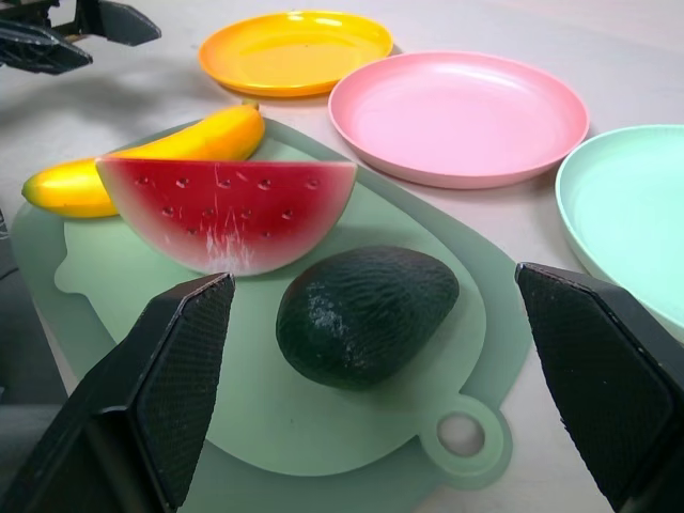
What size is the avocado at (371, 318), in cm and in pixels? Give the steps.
Actual size ≈ 5.7 cm
Endpoints: (316, 263), (412, 359)
Apparent size = √((412 − 316)² + (359 − 263)²) = 136 px
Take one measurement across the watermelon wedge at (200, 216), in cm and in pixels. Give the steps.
Actual size ≈ 11.2 cm
Endpoints: (121, 215), (338, 219)
Apparent size = √((338 − 121)² + (219 − 215)²) = 217 px
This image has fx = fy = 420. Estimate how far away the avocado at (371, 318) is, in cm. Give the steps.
Distance = focal length × actual size ÷ apparent size = 420 × 5.7 ÷ 136 = 17.6 cm
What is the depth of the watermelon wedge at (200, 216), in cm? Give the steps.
Distance = focal length × actual size ÷ apparent size = 420 × 11.2 ÷ 217 = 21.7 cm
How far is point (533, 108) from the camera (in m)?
0.325
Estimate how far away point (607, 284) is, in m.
0.078
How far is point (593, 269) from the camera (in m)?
0.213
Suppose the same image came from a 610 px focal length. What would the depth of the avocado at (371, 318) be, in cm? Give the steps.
Distance = focal length × actual size ÷ apparent size = 610 × 5.7 ÷ 136 = 25.6 cm
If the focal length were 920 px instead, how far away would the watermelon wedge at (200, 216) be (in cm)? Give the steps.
Distance = focal length × actual size ÷ apparent size = 920 × 11.2 ÷ 217 = 47.5 cm
